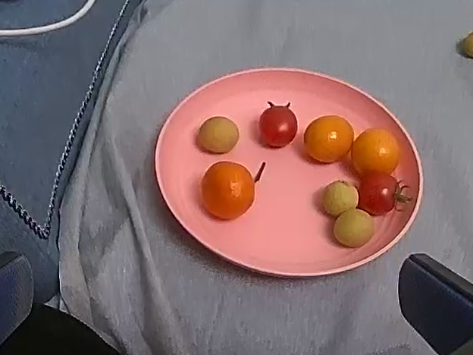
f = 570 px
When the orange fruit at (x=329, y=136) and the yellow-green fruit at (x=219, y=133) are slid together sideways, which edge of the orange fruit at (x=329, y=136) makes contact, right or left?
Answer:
left
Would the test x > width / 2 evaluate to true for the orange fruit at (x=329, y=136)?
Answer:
yes
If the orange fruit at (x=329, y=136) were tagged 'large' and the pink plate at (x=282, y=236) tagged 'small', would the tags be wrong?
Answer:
yes
